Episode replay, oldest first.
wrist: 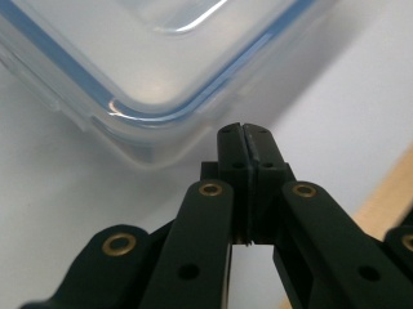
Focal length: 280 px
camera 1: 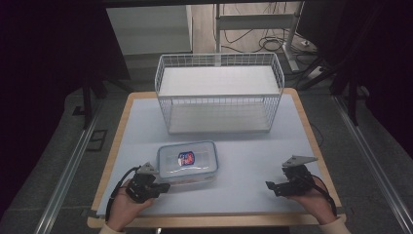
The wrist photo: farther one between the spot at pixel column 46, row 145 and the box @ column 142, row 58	The box @ column 142, row 58.
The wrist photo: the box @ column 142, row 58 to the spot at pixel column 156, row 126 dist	42mm.
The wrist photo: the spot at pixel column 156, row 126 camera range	143mm.
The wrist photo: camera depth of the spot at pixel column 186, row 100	151mm.
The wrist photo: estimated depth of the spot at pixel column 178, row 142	146mm.
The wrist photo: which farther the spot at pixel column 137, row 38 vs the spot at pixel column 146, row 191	The spot at pixel column 137, row 38.
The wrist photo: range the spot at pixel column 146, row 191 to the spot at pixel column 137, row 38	87mm.
